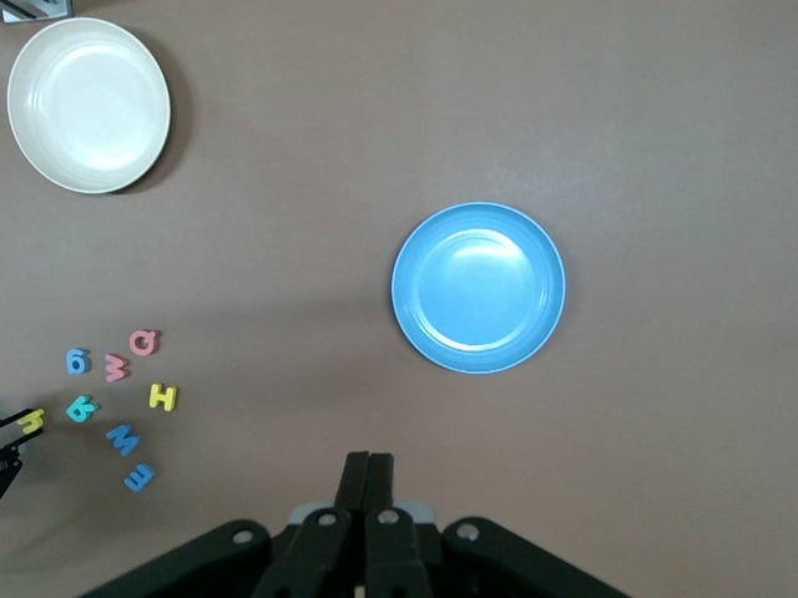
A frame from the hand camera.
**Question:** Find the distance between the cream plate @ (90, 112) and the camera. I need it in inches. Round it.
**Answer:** approx. 23 inches

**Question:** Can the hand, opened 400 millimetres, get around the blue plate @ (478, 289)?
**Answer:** yes

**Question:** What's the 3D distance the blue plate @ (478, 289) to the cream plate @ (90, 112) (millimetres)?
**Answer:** approx. 516 millimetres

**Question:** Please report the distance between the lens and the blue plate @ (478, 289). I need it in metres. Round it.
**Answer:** approx. 0.57 metres

